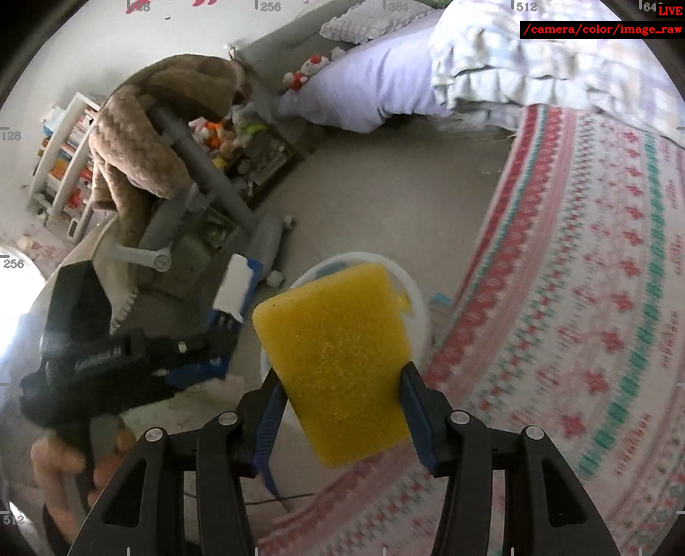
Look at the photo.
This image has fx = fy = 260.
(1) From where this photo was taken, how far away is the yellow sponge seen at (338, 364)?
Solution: 9.9 centimeters or so.
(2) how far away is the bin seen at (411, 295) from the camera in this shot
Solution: The camera is 21.2 centimeters from the bin seen at (411, 295).
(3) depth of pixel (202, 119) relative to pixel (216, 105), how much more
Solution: Pixel (202, 119) is 45.5 centimeters farther back.
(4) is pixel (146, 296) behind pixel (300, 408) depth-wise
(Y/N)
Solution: Y.
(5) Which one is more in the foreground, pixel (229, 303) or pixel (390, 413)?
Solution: Should be pixel (390, 413).
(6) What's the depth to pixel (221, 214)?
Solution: Looks like 141.7 centimeters.
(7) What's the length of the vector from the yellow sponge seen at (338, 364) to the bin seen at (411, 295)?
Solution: roughly 13.0 centimeters
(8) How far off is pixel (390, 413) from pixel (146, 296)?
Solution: They're about 176.1 centimeters apart.
